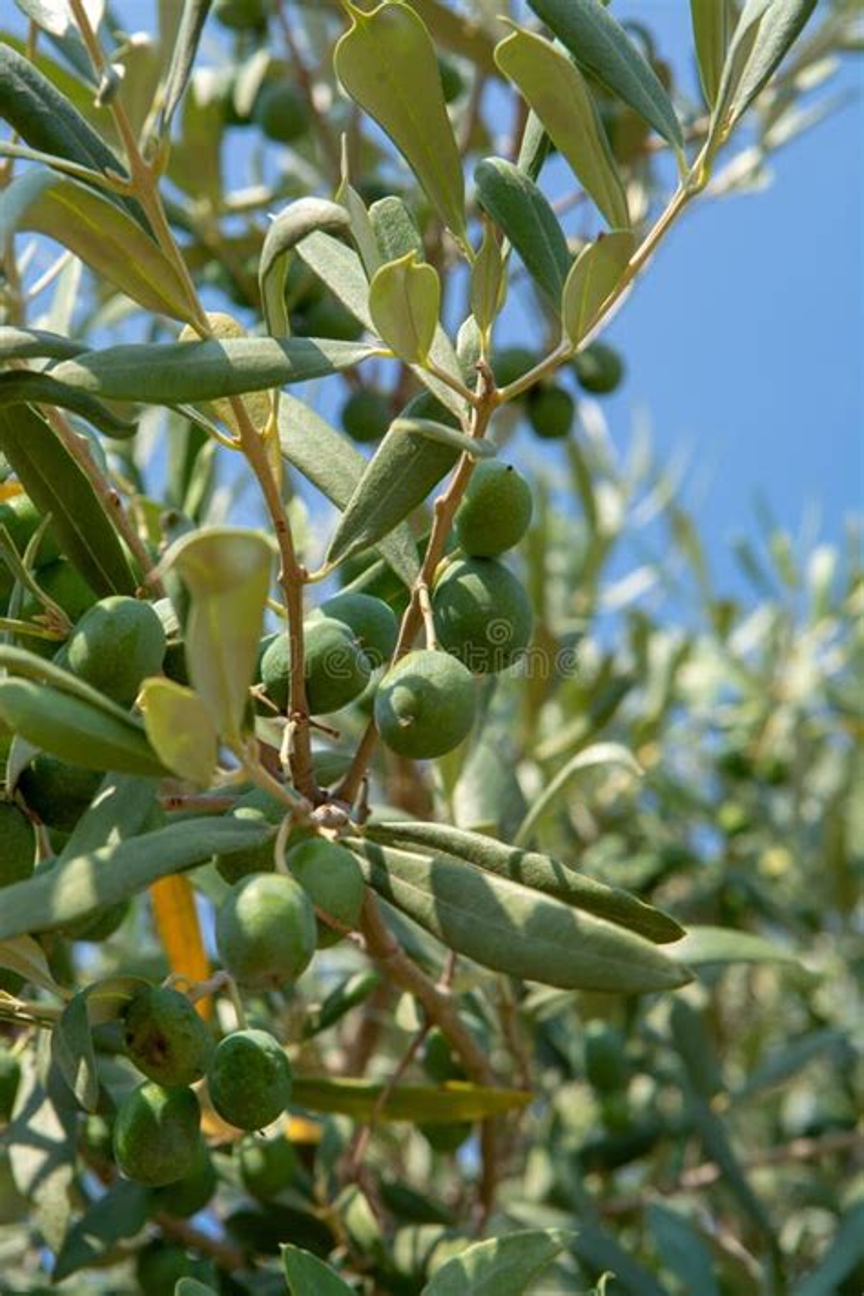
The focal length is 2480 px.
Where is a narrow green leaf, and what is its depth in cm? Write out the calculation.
Pixel: (518, 926)
Edge pixels: (358, 857), (678, 985)
Size in pixels = √((678 − 358)² + (985 − 857)²) = 345 px
True size ≈ 5.3 cm
Distance = focal length × true size / size in pixels = 2480 × 5.3 / 345 = 38.1 cm
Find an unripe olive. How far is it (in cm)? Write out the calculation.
Pixel: (482, 615)
Edge pixels: (463, 560), (500, 669)
Size in pixels = √((500 − 463)² + (669 − 560)²) = 115 px
True size ≈ 2.0 cm
Distance = focal length × true size / size in pixels = 2480 × 2.0 / 115 = 43.1 cm
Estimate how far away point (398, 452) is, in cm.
42.2
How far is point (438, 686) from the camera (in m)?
0.399
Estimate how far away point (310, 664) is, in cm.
42.4
